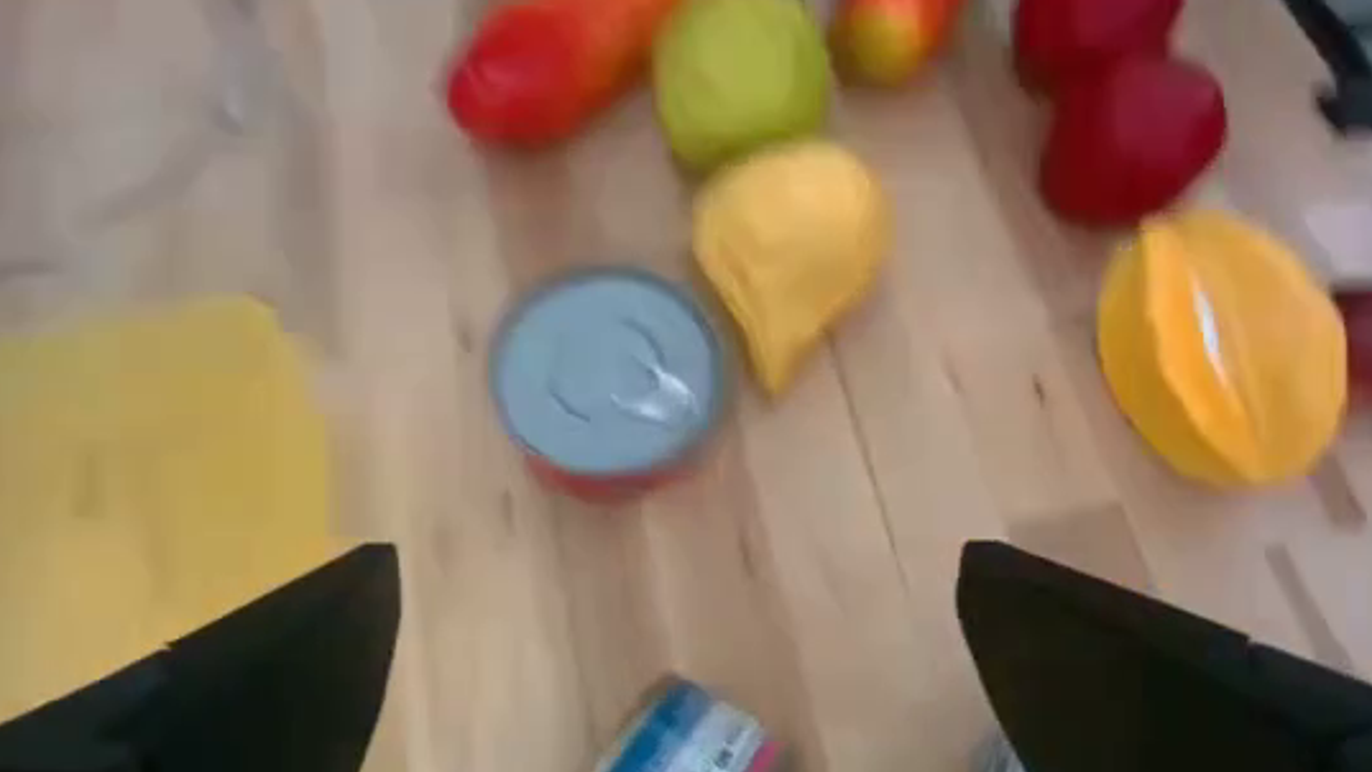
Input: Does the yellow pear-like fruit at <795, 241> have a width larger than 100 mm?
A) Yes B) No
Output: B
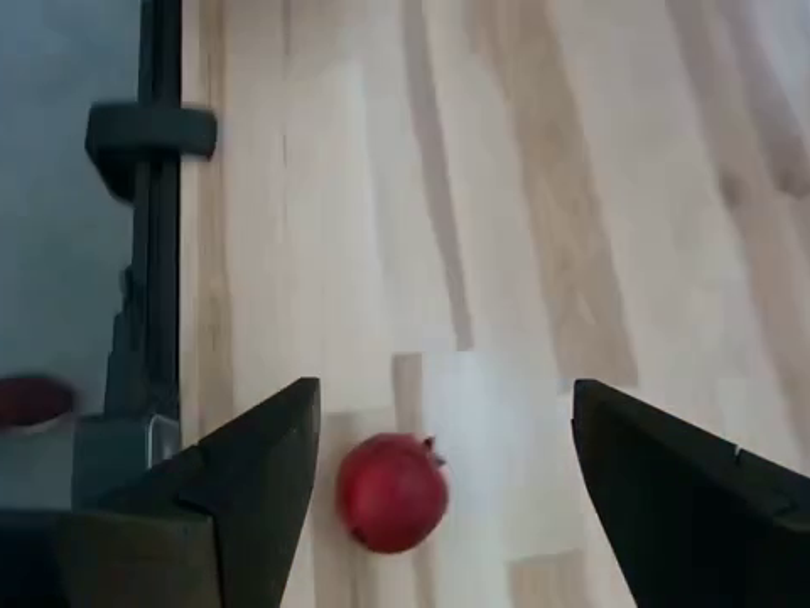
Input: Does the pomegranate at <395, 492> have a width larger than 20 mm?
A) Yes B) No
Output: A
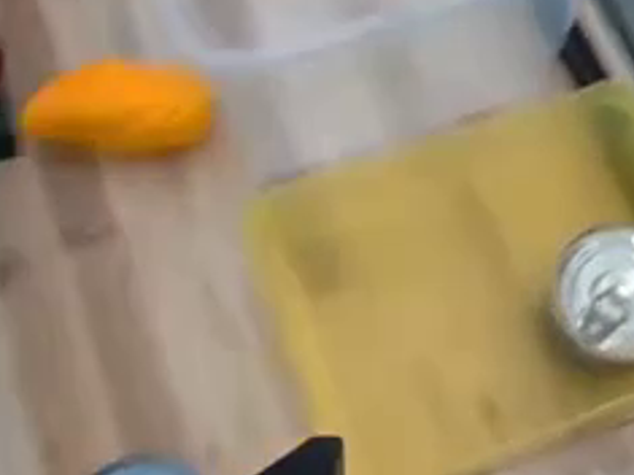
Input: Does the orange mango at <114, 103> have a width larger than 100 mm?
A) Yes B) No
Output: B
